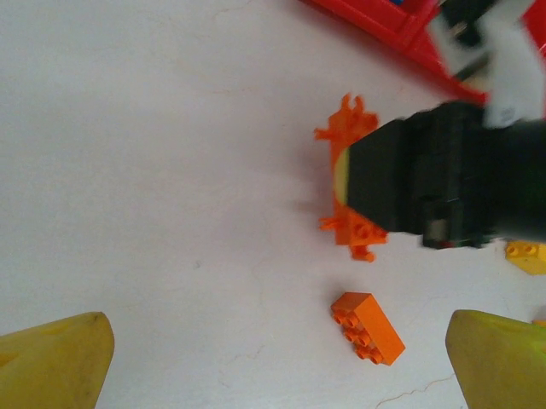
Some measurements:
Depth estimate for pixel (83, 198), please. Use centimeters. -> 20.9 cm
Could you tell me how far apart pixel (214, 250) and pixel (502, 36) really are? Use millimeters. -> 198 mm
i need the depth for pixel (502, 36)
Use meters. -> 0.149 m
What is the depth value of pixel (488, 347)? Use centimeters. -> 7.7 cm
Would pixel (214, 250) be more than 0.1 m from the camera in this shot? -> yes
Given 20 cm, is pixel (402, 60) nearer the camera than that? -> no
